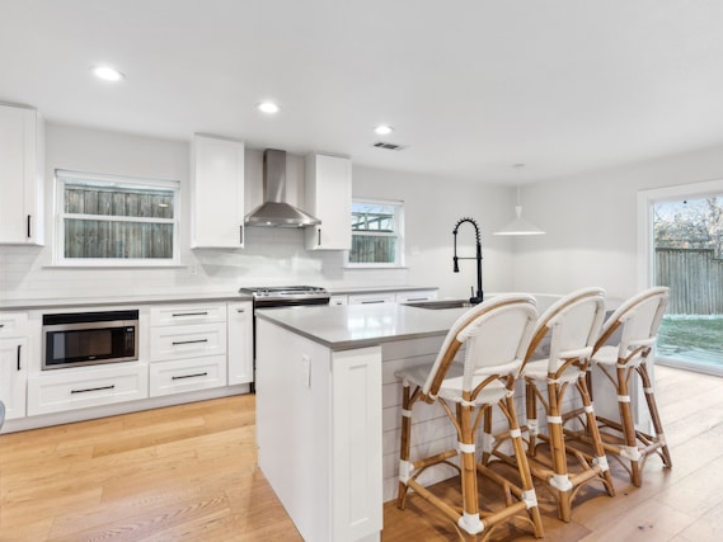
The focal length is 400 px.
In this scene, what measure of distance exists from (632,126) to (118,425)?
494 centimetres

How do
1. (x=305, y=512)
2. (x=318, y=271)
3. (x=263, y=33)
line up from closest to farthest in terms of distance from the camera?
(x=305, y=512)
(x=263, y=33)
(x=318, y=271)

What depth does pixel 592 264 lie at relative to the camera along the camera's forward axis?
209 inches

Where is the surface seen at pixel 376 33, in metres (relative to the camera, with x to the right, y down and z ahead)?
(0.08, -1.28, 2.13)

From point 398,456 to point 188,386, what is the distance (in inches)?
84.9

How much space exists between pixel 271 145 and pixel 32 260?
2356 millimetres

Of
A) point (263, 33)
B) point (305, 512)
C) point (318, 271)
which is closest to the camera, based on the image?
point (305, 512)

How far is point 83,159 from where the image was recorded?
11.5 ft

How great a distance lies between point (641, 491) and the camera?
207 centimetres

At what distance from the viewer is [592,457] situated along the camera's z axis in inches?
85.7

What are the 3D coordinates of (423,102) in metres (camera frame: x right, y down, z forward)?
(0.47, -1.29, 3.04)

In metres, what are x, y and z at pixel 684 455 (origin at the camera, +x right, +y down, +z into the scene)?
(1.97, 1.13, 2.47)

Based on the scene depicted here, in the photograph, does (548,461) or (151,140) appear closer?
(548,461)

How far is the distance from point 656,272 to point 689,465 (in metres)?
3.16

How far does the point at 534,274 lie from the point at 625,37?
4297 millimetres

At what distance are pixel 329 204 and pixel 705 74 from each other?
3165mm

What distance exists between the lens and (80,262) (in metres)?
3.54

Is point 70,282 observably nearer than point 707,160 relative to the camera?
Yes

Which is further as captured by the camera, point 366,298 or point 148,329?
point 366,298

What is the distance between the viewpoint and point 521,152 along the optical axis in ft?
14.6

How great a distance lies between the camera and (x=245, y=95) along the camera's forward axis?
9.47ft

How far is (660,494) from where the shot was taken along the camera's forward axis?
204cm

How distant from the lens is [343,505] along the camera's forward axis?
4.93ft
